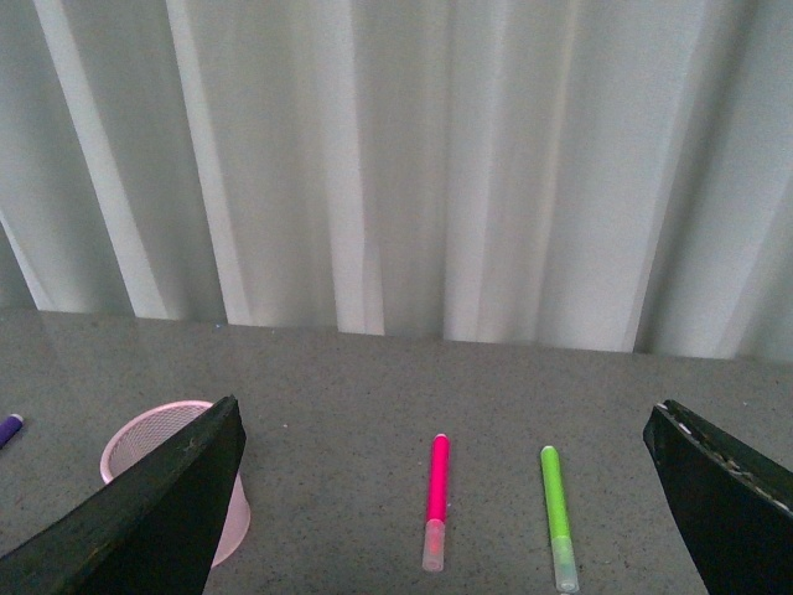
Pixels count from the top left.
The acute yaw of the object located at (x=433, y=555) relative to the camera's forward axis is 8°.
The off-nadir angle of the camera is 61°.
